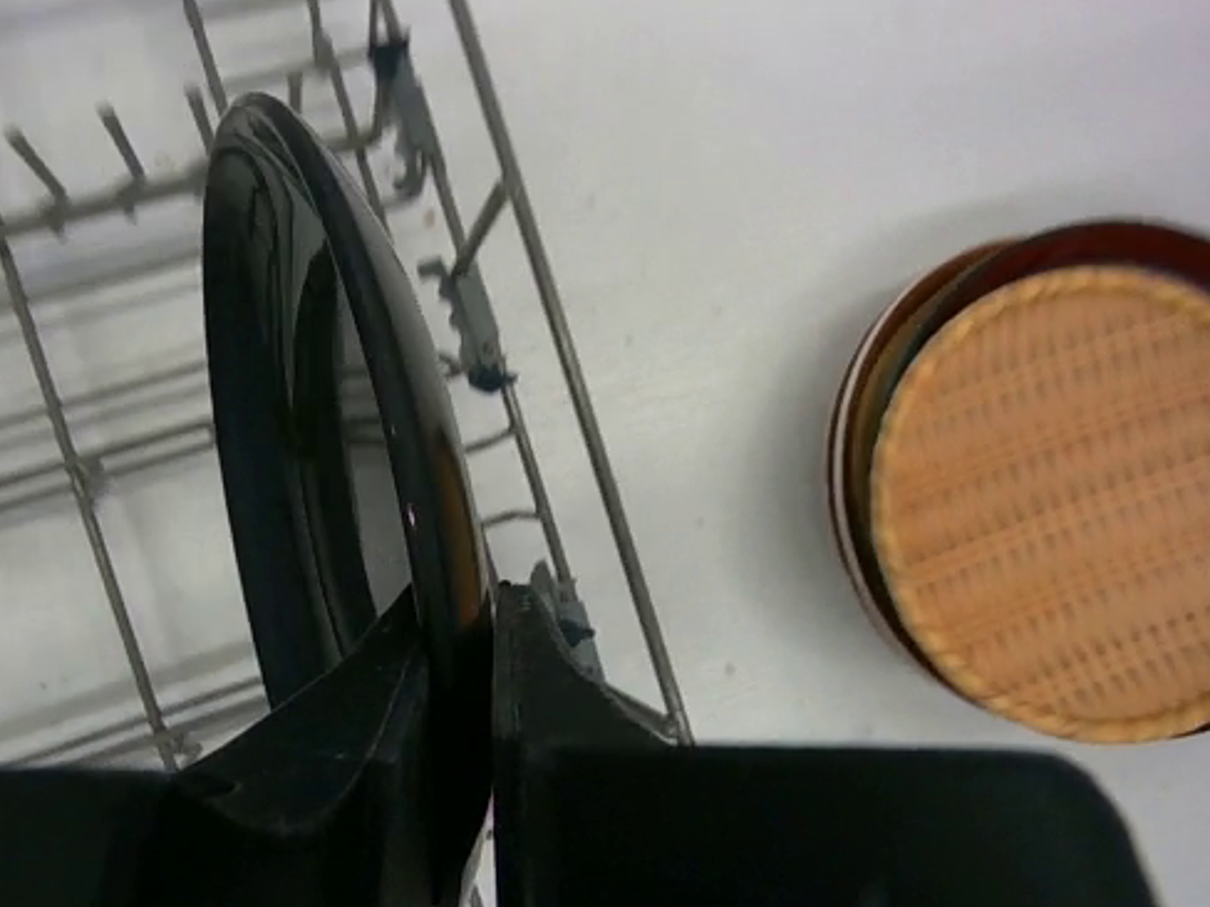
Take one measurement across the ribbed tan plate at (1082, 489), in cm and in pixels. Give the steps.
Actual span ~ 17.1 cm
Edges: (1083, 268), (1083, 737)
Span in the image = 737 - 268 = 469 px
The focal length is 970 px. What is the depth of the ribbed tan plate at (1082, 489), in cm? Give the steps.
Depth = focal length * actual span / span in the image = 970 * 17.1 / 469 = 35.4 cm
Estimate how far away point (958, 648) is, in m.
0.350
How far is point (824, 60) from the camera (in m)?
0.432
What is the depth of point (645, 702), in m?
0.401
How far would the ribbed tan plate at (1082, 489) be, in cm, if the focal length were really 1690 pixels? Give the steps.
Depth = focal length * actual span / span in the image = 1690 * 17.1 / 469 = 61.6 cm
